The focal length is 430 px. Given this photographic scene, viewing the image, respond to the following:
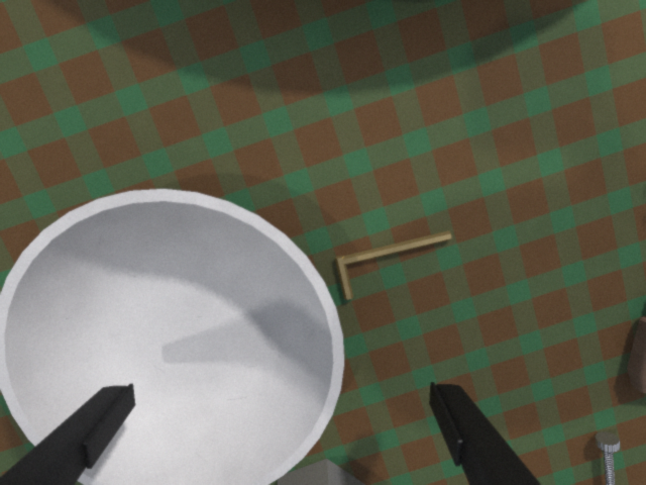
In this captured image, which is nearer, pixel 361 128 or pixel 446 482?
pixel 361 128

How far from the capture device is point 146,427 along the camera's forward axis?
13.5 cm

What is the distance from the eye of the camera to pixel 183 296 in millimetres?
133

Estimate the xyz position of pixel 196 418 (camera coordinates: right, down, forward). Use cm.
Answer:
(-4.1, 5.7, 13.9)

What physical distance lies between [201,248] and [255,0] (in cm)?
7.2

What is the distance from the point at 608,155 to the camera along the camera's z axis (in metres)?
0.133

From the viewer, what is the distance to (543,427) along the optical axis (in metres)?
0.153

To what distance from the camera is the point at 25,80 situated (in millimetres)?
122

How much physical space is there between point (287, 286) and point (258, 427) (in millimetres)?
46

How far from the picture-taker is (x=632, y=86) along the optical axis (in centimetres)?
12.9

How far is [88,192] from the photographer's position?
12.9 centimetres

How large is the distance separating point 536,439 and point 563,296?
5.4 centimetres

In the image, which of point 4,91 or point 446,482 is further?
point 446,482

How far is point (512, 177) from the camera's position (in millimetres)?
134

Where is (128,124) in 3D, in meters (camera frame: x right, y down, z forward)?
(-0.057, -0.035, 0.126)

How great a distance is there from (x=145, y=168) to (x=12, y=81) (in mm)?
43
